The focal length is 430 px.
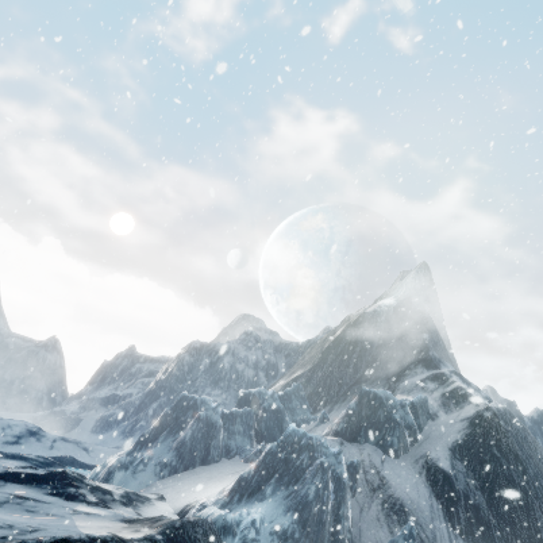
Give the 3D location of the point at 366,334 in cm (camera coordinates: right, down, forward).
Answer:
(1218, 818, 5351)

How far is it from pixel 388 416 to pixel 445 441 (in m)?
4.21

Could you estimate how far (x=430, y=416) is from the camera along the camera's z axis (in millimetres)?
35306

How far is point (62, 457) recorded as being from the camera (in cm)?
4698

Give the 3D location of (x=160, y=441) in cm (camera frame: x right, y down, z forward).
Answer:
(-840, 1347, 3629)

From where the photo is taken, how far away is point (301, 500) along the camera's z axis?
23.6m

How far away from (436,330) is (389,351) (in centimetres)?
668

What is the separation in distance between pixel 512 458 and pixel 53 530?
27094 millimetres

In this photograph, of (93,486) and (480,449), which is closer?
(93,486)

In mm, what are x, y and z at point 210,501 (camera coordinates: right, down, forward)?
(-3046, 12433, 24732)

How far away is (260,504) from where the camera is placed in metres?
23.8

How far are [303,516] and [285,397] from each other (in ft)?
75.1

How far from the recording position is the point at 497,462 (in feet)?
92.5

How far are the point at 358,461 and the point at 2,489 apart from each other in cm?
1942

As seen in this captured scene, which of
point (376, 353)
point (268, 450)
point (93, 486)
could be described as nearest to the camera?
point (93, 486)

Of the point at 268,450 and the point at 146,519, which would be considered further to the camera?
the point at 268,450

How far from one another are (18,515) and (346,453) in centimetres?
1897

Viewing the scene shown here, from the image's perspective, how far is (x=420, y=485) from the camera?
89.6 ft

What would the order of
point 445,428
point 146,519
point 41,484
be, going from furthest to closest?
point 445,428 > point 41,484 > point 146,519

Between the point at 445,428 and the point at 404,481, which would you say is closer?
the point at 404,481

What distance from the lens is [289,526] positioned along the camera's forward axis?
2232cm

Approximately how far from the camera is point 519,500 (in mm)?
26178

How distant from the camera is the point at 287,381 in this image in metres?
50.8
